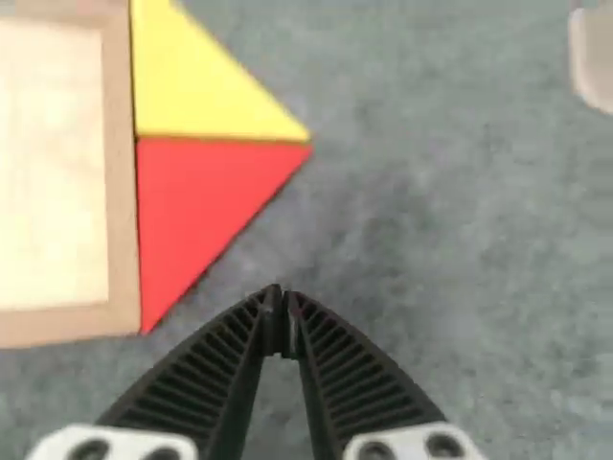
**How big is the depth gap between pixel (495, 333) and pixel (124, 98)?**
That's about 32 mm.

